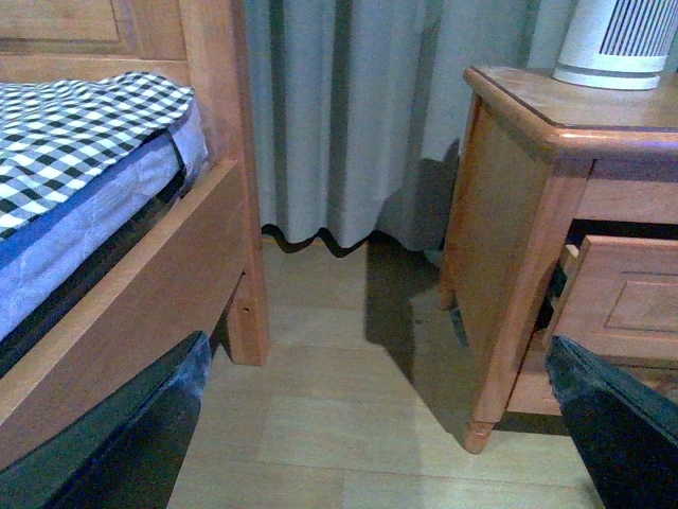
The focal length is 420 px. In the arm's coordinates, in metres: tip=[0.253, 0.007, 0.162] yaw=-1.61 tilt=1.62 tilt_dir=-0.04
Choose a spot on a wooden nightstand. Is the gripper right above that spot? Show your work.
Wooden nightstand: pixel (564, 161)
Where the gripper would land: below the image
Error right in the image ≈ 0.200 m
Error up in the image ≈ 0.304 m
Image right, in the arm's axes = (cos(yaw), sin(yaw)) = (cos(-1.61), sin(-1.61)) = (-0.039, -0.999)
Image up, in the arm's axes = (-sin(yaw), cos(yaw)) = (0.999, -0.039)
Move = error right × image right + error up × image up = 0.200 × (-0.039, -0.999) + 0.304 × (0.999, -0.039) = (0.296, -0.212) m
New position = tip + move = (0.253, 0.007) + (0.296, -0.212) = (0.549, -0.205) m
Distance to move = √(0.296² + (-0.212)²) = 0.364 m
Lined up (within 0.02 m)? 0.364 ≥ 0.02, so no
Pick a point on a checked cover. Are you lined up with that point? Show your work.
Checked cover: pixel (67, 129)
Where the gripper would land: below the image
Error right in the image ≈ -0.222 m
Error up in the image ≈ 0.261 m
Image right, in the arm's axes = (cos(yaw), sin(yaw)) = (cos(-1.61), sin(-1.61)) = (-0.039, -0.999)
Image up, in the arm's axes = (-sin(yaw), cos(yaw)) = (0.999, -0.039)
Move = error right × image right + error up × image up = -0.222 × (-0.039, -0.999) + 0.261 × (0.999, -0.039) = (0.269, 0.212) m
New position = tip + move = (0.253, 0.007) + (0.269, 0.212) = (0.522, 0.219) m
Distance to move = √(0.269² + 0.212²) = 0.342 m
Lined up (within 0.02 m)? 0.342 ≥ 0.02, so no
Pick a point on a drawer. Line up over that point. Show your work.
Drawer: pixel (618, 302)
Where the gripper would land: below the image
Error right in the image ≈ 0.291 m
Error up in the image ≈ 0.290 m
Image right, in the arm's axes = (cos(yaw), sin(yaw)) = (cos(-1.61), sin(-1.61)) = (-0.039, -0.999)
Image up, in the arm's axes = (-sin(yaw), cos(yaw)) = (0.999, -0.039)
Move = error right × image right + error up × image up = 0.291 × (-0.039, -0.999) + 0.290 × (0.999, -0.039) = (0.278, -0.302) m
New position = tip + move = (0.253, 0.007) + (0.278, -0.302) = (0.531, -0.295) m
Distance to move = √(0.278² + (-0.302)²) = 0.410 m
Lined up before the move (within 0.02 m)? 0.410 ≥ 0.02, so no
